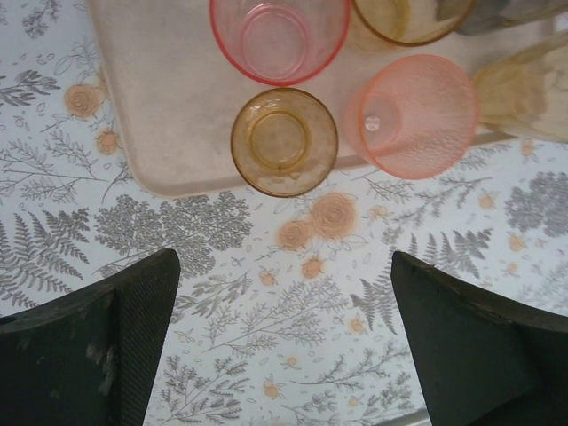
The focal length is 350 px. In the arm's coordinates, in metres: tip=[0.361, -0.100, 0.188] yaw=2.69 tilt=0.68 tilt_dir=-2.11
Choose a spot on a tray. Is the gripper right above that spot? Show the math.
Tray: at (178, 95)
Where the gripper would land: (273, 196)
Offset right in the picture ≈ -0.080 m
Offset up in the picture ≈ 0.090 m
Picture right, in the arm's axes = (cos(yaw), sin(yaw)) = (cos(2.69), sin(2.69)) = (-0.900, 0.436)
Picture up, in the arm's axes = (-sin(yaw), cos(yaw)) = (-0.436, -0.900)
Move = offset right · picture right + offset up · picture up = -0.080 · (-0.900, 0.436) + 0.090 · (-0.436, -0.900) = (0.033, -0.116) m
Goal = tip + move = (0.361, -0.100) + (0.033, -0.116) = (0.394, -0.216) m
Length of the move = √(0.033² + (-0.116)²) = 0.121 m
Lined up (within 0.02 m)? 0.121 ≥ 0.02, so no
